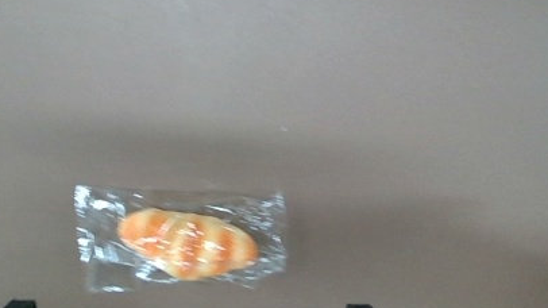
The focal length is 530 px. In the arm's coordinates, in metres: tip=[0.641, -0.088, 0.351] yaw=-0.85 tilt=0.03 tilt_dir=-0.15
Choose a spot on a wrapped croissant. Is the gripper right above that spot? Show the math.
Wrapped croissant: pixel (184, 241)
Spot straight below the gripper: (202, 117)
Gap right in the picture: about -0.019 m
Gap up in the picture: about -0.112 m
Picture right, in the arm's axes = (cos(yaw), sin(yaw)) = (cos(-0.85), sin(-0.85)) = (0.660, -0.751)
Picture up, in the arm's axes = (-sin(yaw), cos(yaw)) = (0.751, 0.660)
Move = gap right * picture right + gap up * picture up = -0.019 * (0.660, -0.751) + (-0.112) * (0.751, 0.660) = (-0.097, -0.060) m
Goal = tip + move = (0.641, -0.088) + (-0.097, -0.060) = (0.544, -0.148) m
Length of the move = sqrt((-0.097)^2 + (-0.060)^2) = 0.114 m
Lined up (within 0.02 m)? 0.114 >= 0.02, so no
